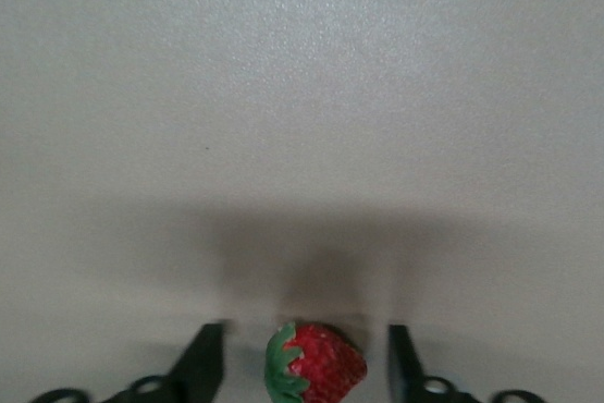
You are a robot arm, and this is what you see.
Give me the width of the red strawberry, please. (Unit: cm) Approx. 3.1 cm
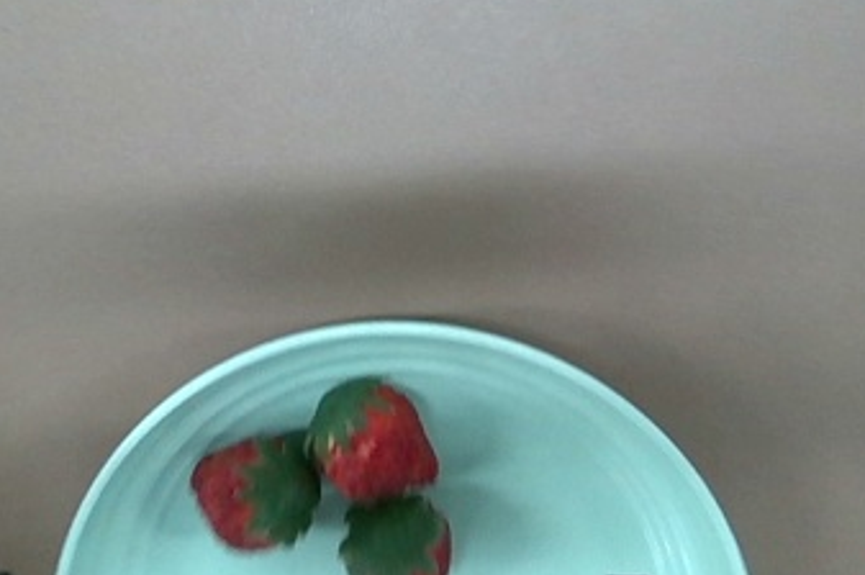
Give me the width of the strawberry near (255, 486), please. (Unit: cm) Approx. 3.1 cm
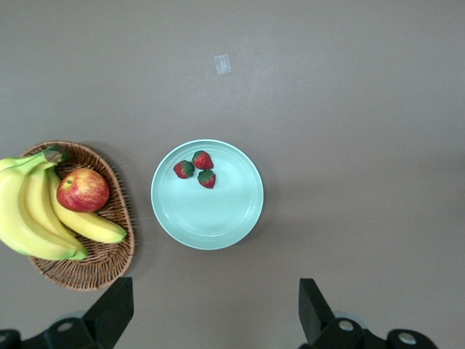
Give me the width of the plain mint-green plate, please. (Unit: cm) Approx. 19.6 cm
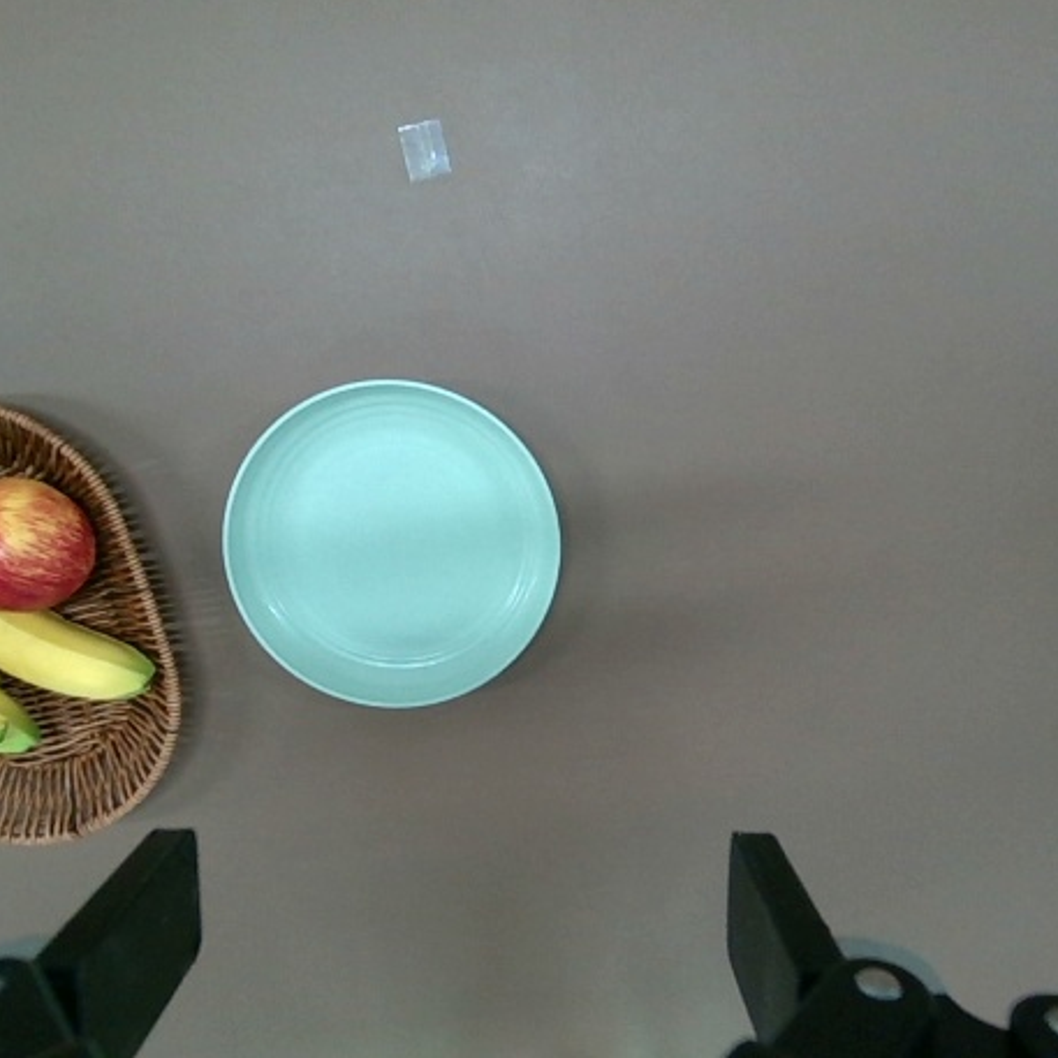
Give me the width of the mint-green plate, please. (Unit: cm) Approx. 19.7 cm
